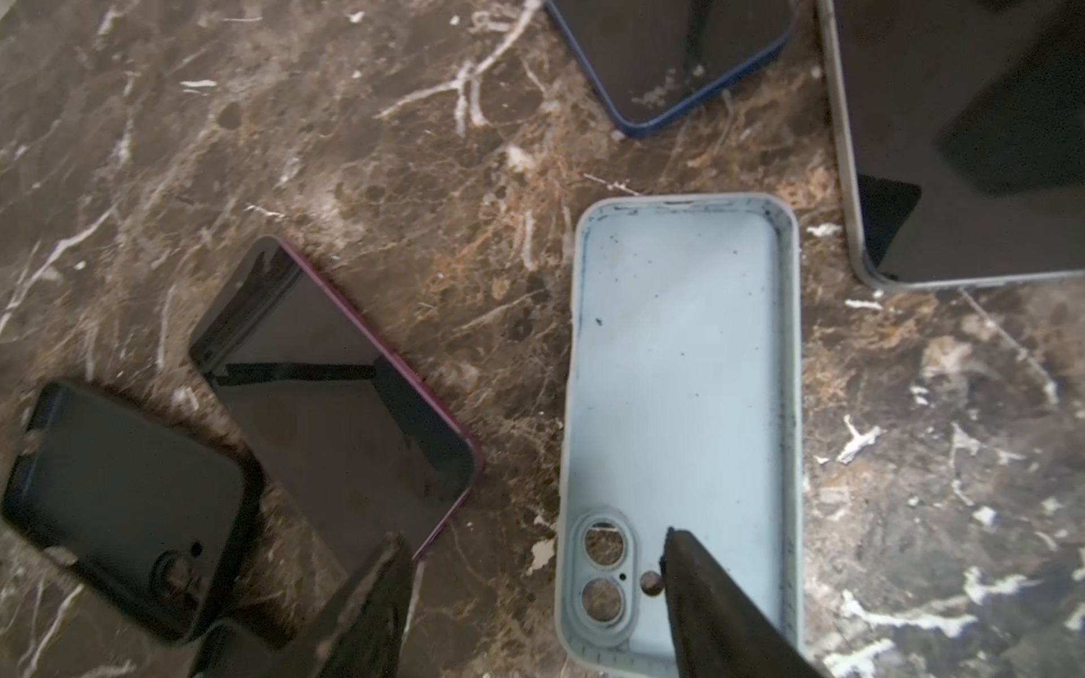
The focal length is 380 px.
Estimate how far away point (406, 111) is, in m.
0.179
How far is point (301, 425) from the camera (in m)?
0.162
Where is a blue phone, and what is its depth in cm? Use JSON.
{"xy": [661, 52], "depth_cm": 14.7}
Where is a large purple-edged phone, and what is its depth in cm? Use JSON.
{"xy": [370, 455], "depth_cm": 15.3}
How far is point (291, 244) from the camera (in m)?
0.185
